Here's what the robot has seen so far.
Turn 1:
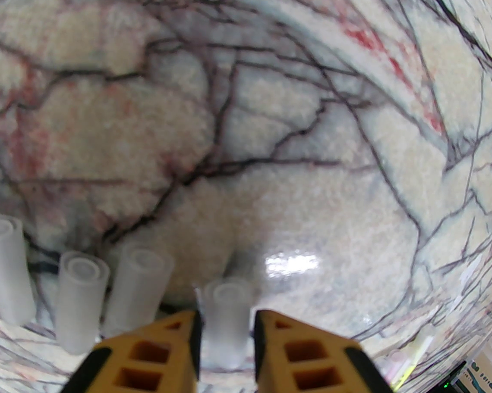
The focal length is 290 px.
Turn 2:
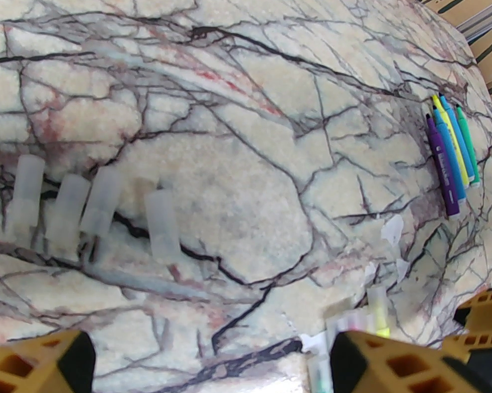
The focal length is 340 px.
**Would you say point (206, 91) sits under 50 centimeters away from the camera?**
Yes.

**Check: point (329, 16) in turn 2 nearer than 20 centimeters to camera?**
No.

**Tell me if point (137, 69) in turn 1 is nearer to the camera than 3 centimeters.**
No.

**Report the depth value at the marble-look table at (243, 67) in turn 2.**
~22.9 centimeters.

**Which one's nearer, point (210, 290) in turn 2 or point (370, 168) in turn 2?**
Point (210, 290) in turn 2.

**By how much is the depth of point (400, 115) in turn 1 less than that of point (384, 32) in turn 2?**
25.4 centimeters.

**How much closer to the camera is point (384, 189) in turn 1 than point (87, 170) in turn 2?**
6.6 centimeters.

